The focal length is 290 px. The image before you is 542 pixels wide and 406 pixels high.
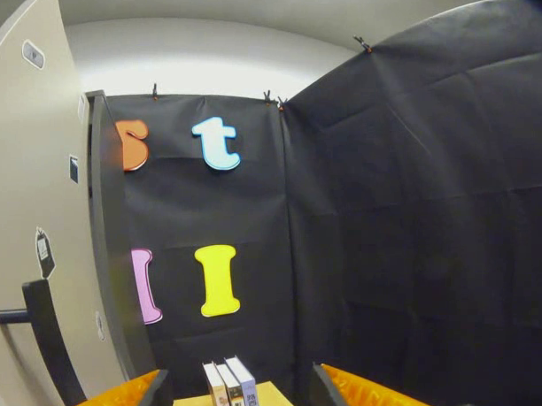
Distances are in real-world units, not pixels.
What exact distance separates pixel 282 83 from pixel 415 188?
1.008m

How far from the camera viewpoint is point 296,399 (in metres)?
0.896

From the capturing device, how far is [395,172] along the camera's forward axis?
0.672 meters

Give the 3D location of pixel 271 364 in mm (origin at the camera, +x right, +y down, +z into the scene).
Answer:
(19, 680, 896)

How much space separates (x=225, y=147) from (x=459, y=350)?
103.0cm

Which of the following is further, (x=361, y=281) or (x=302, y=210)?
(x=302, y=210)

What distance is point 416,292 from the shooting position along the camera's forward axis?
585 millimetres

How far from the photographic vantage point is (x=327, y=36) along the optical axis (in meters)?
1.725

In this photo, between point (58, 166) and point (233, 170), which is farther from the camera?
point (233, 170)

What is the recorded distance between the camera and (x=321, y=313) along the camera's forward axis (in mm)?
883

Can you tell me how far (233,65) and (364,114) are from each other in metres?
0.832

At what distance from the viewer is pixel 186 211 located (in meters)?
0.914

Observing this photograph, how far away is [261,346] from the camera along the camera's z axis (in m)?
0.903

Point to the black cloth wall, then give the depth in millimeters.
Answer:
(464,210), 504 millimeters

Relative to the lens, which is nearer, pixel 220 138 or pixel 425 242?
pixel 425 242

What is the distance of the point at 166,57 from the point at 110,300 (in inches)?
50.14

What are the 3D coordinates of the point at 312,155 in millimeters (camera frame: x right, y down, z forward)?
(145, -191, 972)

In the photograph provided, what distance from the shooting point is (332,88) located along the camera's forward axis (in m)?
0.864
